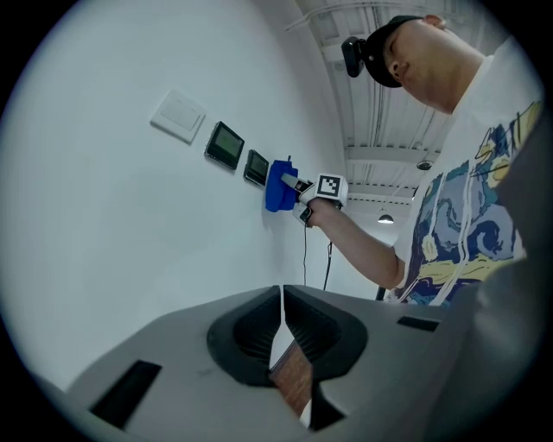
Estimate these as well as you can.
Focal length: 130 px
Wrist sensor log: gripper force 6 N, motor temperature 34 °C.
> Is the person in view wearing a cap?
Yes, a dark one.
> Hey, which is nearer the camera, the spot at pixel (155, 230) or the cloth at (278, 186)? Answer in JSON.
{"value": "spot at pixel (155, 230)"}
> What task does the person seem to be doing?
Wiping wall-mounted panels.
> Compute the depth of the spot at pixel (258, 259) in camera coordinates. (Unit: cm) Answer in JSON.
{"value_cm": 41.0}
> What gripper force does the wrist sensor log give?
6 N
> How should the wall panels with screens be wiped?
Gently, with a soft, dry cloth.
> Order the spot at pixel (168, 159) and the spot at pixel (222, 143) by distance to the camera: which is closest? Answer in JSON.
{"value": "spot at pixel (168, 159)"}
